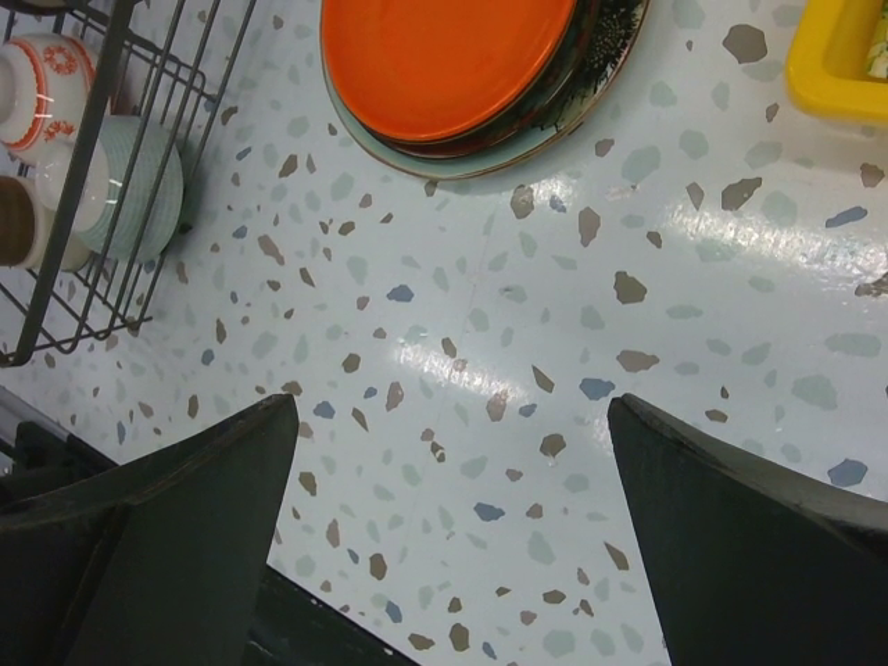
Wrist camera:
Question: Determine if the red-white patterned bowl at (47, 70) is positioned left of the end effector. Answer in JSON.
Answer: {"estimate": true}

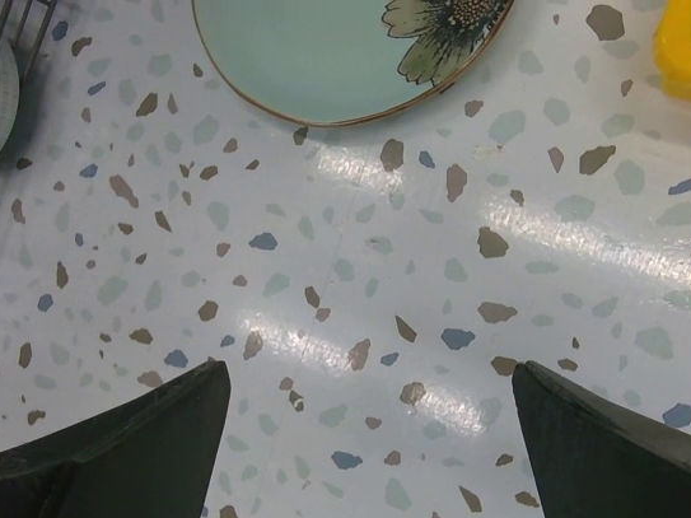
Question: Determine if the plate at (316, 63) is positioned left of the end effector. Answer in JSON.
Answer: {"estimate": true}

